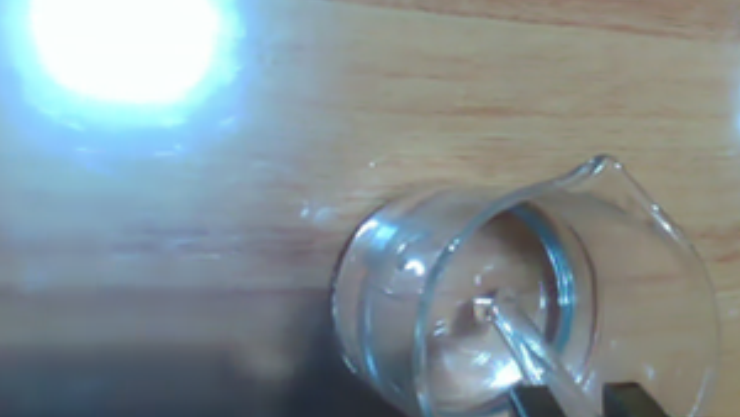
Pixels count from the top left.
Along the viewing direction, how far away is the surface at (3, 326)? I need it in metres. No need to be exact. 0.36 metres
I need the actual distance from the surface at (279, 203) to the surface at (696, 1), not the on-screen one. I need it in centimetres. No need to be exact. 18 centimetres
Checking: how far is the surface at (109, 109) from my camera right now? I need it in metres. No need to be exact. 0.36 metres
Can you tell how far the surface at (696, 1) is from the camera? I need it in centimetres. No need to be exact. 42 centimetres
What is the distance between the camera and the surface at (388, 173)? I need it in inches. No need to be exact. 15 inches
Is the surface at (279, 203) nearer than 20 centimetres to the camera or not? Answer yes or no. No
